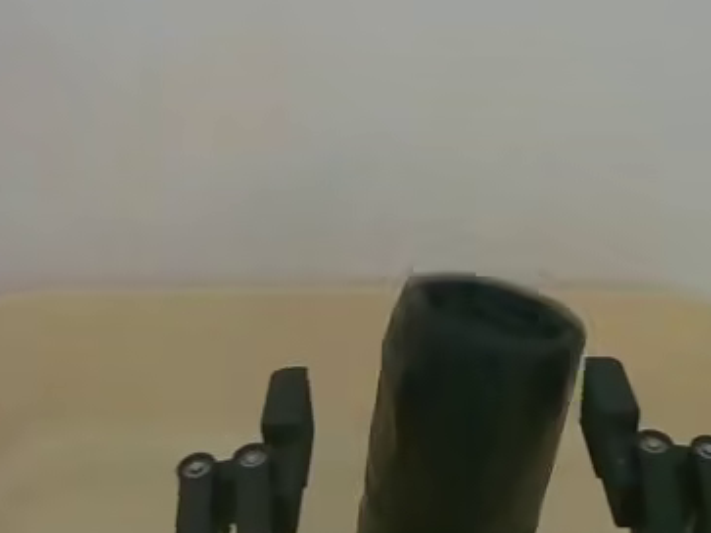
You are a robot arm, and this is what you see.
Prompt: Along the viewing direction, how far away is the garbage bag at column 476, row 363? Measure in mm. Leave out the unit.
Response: 145

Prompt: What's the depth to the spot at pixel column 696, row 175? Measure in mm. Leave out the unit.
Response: 295

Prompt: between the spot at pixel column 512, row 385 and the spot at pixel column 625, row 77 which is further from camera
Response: spot at pixel column 625, row 77

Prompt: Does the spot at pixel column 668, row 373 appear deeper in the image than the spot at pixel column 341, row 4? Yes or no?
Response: Yes.

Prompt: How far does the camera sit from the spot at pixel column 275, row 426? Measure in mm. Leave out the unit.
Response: 158

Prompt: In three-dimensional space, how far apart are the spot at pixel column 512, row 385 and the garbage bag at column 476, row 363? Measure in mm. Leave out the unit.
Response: 8

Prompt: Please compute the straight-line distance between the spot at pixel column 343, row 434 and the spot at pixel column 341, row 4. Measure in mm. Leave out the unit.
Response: 187

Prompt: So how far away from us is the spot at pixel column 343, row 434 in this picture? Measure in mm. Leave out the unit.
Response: 352

